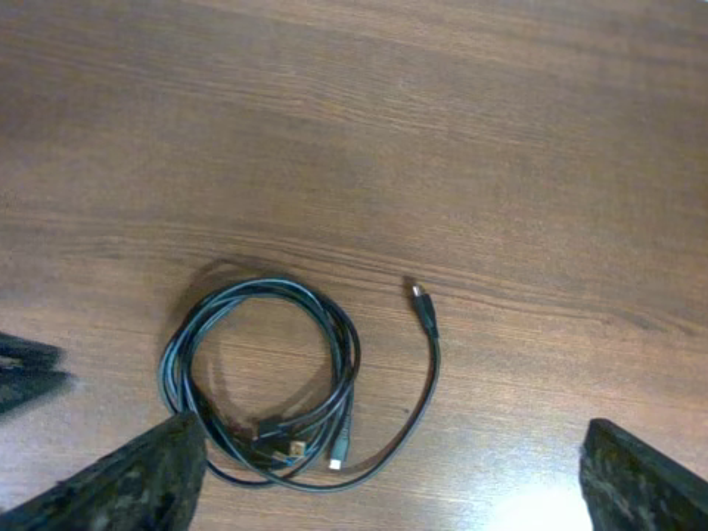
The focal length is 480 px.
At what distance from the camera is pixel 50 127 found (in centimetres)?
47.0

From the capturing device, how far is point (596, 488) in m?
0.08

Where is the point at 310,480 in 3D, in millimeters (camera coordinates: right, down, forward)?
(-36, 184, 415)

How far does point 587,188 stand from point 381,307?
0.26 m

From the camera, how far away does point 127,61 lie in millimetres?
490

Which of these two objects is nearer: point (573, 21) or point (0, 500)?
point (0, 500)

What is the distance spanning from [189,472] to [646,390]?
1.596 ft

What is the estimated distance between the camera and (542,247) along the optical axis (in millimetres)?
474

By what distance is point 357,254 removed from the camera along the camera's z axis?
18.12 inches

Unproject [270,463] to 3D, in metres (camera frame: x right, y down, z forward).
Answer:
(-0.069, 0.168, 0.411)

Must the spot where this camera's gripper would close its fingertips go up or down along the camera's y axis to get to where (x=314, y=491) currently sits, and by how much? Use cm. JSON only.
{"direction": "down", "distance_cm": 15.7}

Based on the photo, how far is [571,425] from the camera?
43.6cm

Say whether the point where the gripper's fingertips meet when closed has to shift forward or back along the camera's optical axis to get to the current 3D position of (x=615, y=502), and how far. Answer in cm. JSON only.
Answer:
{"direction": "back", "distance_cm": 1.7}

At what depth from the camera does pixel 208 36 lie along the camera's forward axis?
0.50 meters

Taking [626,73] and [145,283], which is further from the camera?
[626,73]

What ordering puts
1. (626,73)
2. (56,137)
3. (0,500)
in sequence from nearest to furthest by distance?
(0,500) → (56,137) → (626,73)

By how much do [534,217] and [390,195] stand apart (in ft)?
0.50

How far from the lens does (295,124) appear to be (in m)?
0.49

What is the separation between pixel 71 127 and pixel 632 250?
1.865ft

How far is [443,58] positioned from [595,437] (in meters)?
0.50

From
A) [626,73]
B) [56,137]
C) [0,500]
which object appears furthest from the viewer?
[626,73]

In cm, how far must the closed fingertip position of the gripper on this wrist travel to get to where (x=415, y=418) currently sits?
35.4

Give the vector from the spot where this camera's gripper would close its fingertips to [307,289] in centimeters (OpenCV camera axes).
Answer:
(-4.9, -1.3, 33.9)

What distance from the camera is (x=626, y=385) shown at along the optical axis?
44.7cm

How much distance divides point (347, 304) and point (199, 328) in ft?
0.43

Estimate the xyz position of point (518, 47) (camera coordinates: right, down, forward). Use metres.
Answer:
(0.186, -0.246, 0.524)

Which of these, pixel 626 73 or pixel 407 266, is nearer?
pixel 407 266
